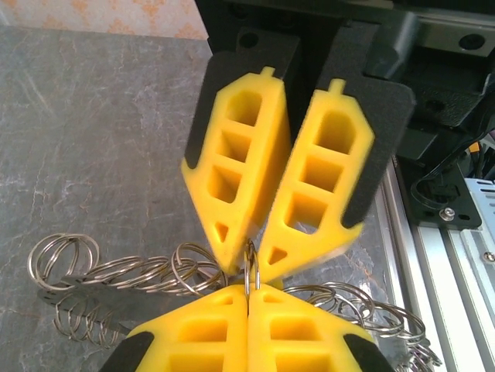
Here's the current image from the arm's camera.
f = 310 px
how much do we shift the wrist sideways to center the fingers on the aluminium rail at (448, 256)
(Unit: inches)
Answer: 7.6 in to the right.
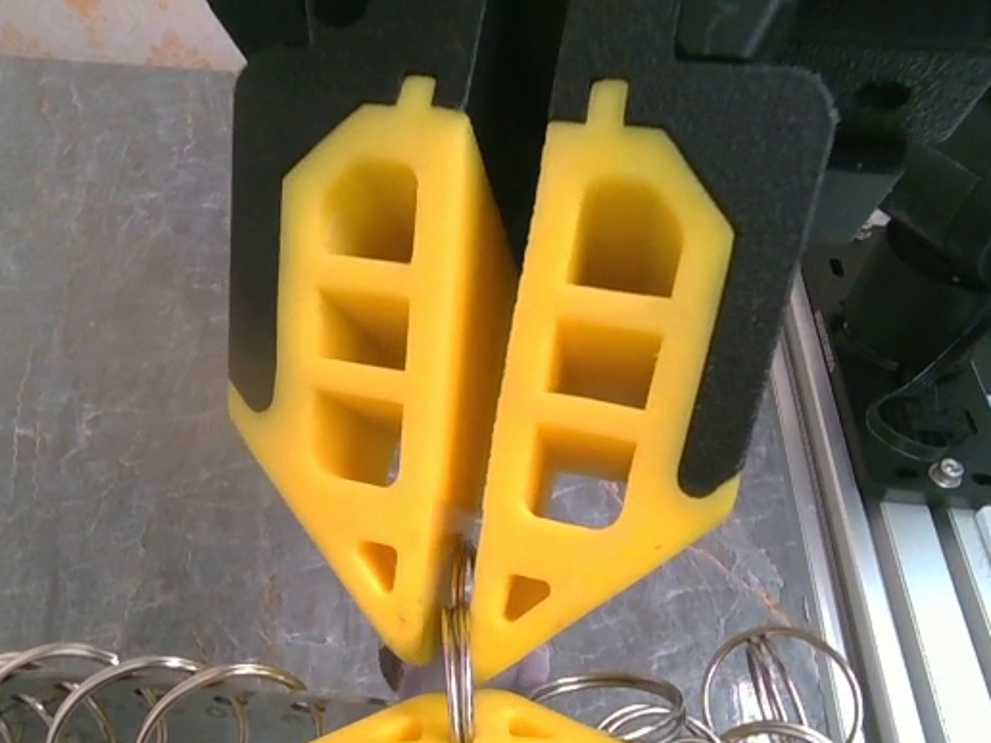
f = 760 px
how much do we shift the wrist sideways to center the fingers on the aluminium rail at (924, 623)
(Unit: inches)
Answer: 7.4 in to the right.
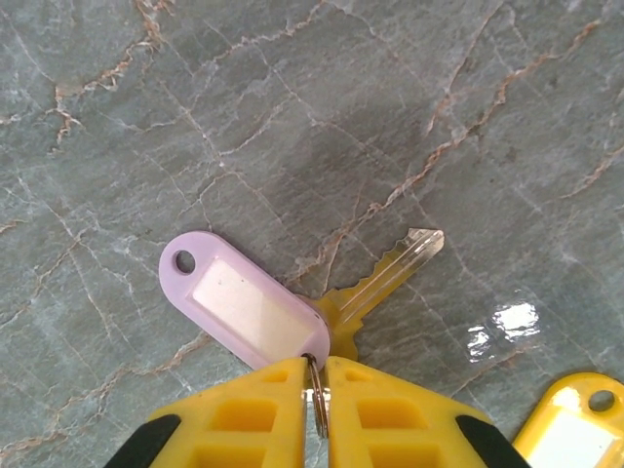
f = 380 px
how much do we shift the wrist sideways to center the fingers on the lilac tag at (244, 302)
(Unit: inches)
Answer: 0.7 in to the left.
